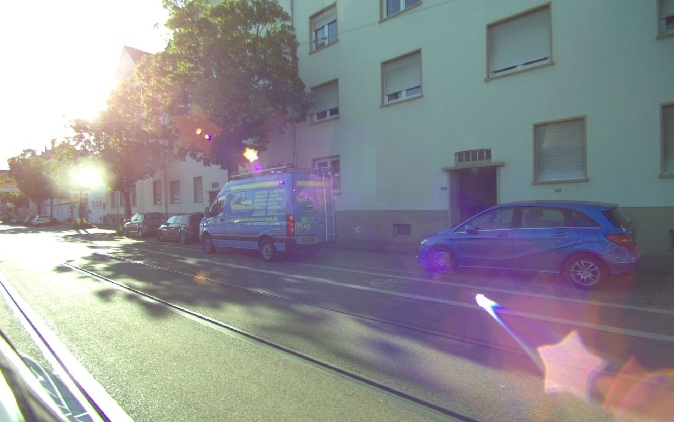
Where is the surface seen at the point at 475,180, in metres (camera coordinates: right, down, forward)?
(5.20, -1.11, 13.31)

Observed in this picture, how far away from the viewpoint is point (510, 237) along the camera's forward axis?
7043 millimetres

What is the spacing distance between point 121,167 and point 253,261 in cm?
2042

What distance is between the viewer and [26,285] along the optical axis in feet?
23.5

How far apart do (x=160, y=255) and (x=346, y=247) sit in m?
6.28

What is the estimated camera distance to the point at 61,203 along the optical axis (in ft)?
180

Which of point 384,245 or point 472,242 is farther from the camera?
point 384,245

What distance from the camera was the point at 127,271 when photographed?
867 centimetres

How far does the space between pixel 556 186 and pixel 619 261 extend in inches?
164

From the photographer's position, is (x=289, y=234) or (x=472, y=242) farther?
(x=289, y=234)

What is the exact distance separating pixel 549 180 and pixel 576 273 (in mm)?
4170

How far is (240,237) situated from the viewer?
36.4 feet

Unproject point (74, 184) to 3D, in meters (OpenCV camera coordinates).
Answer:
(-24.84, -2.42, 32.80)

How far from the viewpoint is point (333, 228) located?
10701mm

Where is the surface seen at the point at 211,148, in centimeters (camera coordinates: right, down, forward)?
(-536, -259, 1489)

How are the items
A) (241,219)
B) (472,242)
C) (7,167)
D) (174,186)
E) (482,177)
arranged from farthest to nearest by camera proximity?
(7,167), (174,186), (482,177), (241,219), (472,242)

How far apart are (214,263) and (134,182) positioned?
63.2 feet

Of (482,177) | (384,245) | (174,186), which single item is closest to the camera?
(384,245)

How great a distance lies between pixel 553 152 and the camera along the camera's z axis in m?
9.88

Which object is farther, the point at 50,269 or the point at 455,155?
the point at 455,155

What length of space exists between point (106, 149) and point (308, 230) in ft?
60.9

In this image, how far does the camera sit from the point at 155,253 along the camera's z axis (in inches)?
497

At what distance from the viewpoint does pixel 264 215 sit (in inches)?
408
